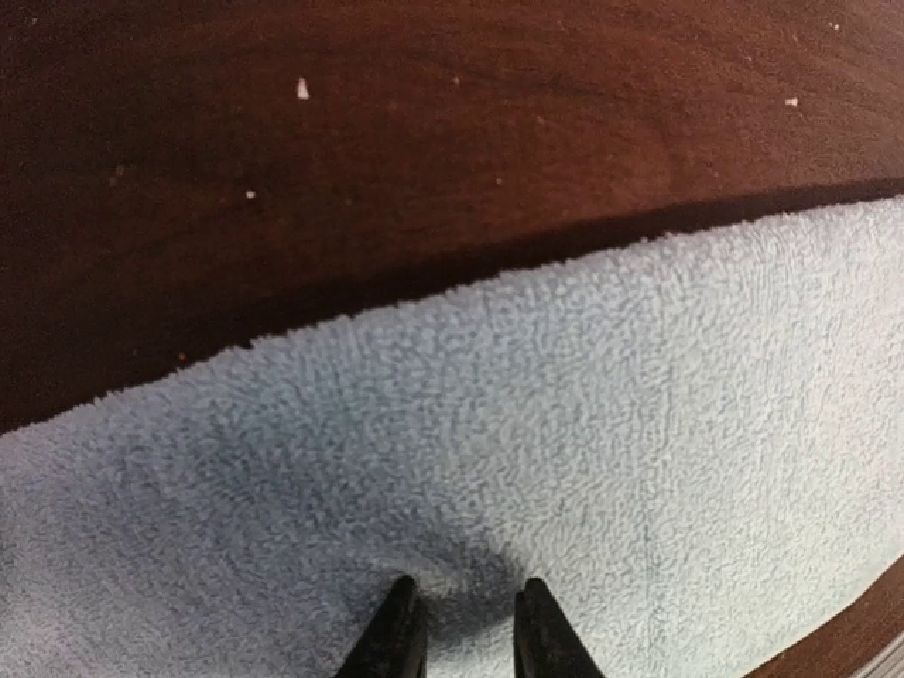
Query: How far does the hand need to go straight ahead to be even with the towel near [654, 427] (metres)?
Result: Roughly 0.019 m
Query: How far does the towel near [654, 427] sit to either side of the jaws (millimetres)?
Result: Right 40 mm
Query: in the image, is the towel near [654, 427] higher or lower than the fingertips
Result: Higher
